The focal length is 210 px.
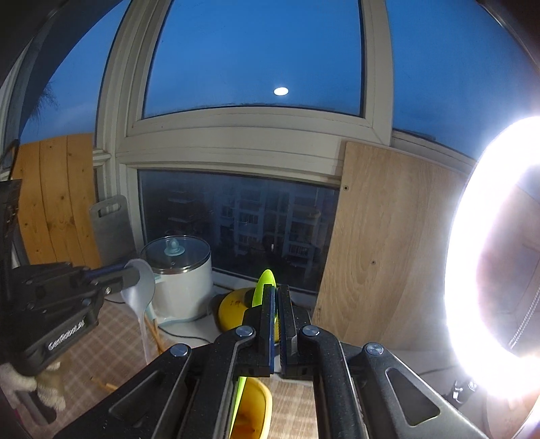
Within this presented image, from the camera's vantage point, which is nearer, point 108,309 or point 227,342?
point 227,342

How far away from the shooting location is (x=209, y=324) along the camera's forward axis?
43.0cm

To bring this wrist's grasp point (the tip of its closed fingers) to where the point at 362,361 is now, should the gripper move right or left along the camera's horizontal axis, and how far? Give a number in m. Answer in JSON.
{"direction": "right", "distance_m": 0.032}

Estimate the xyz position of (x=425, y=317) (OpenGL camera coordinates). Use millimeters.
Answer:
(337, -183, -339)

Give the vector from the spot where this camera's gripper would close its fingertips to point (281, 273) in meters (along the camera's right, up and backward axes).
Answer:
(0.025, -0.066, -0.410)

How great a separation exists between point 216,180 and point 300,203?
0.217 metres

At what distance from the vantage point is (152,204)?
58.7 centimetres

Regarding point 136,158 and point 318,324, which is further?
point 136,158

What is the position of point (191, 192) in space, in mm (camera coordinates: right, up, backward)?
(-219, 114, -529)

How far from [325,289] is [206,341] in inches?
10.56

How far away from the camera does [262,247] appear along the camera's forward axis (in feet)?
1.736

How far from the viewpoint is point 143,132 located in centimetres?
44.1

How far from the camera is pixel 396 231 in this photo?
325mm

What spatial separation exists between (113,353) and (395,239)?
0.602 m

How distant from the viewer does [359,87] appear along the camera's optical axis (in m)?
0.314

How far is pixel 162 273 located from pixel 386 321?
0.470 meters

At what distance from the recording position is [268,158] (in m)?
0.382

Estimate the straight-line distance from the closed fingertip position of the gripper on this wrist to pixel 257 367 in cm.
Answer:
6.7

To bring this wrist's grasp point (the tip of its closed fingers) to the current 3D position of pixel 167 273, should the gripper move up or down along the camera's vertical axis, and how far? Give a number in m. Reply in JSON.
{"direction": "down", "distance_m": 0.039}

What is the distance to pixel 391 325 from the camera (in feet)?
1.197

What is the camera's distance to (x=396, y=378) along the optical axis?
48mm

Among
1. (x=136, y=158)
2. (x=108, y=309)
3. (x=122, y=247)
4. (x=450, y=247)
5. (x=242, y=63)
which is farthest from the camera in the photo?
(x=122, y=247)

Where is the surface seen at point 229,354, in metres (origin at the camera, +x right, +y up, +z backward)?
(-0.015, -0.042, -0.063)

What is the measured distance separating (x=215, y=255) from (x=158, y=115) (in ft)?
1.416

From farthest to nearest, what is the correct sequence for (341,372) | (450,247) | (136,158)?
(136,158)
(450,247)
(341,372)

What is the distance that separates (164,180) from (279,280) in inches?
17.36

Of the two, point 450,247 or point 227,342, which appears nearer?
point 227,342
